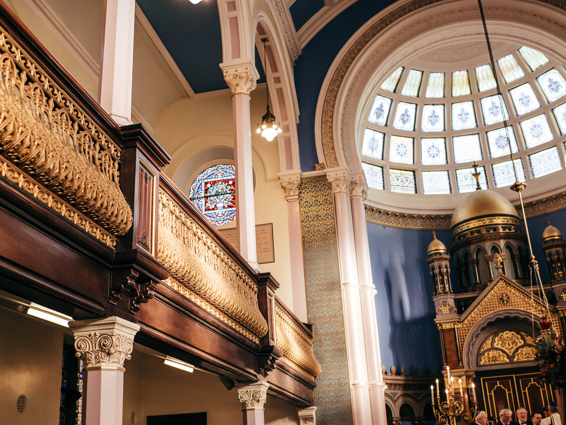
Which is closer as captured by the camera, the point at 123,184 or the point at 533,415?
the point at 123,184

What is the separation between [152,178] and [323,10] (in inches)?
426

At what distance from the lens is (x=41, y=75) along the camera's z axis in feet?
10.9

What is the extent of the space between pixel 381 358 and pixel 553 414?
8822 millimetres

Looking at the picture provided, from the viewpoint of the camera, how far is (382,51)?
45.5 feet

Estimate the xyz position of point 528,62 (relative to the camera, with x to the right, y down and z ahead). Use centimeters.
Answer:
(765, -466, 1778)

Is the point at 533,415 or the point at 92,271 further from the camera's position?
the point at 533,415

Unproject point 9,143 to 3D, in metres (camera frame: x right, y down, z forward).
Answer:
(-1.37, -0.35, 2.88)

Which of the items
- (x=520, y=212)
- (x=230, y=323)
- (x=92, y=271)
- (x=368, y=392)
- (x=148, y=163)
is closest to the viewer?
(x=92, y=271)

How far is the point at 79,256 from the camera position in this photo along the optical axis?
3.54m

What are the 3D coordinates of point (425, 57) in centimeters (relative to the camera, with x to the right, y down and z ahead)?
(452, -490, 1810)

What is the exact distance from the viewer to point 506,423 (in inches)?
370

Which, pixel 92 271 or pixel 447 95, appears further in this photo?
pixel 447 95

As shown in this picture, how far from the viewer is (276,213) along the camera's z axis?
12971 millimetres

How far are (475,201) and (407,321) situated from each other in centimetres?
417

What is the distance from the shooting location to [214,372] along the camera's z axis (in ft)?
22.0

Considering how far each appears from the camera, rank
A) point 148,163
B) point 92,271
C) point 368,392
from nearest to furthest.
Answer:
point 92,271 < point 148,163 < point 368,392

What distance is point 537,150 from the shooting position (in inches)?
712

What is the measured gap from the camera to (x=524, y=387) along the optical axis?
14.6 meters

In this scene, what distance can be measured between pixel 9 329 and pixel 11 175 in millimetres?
5246

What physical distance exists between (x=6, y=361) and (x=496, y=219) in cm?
1378

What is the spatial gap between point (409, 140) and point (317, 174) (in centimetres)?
714

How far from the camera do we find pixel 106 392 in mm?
3633
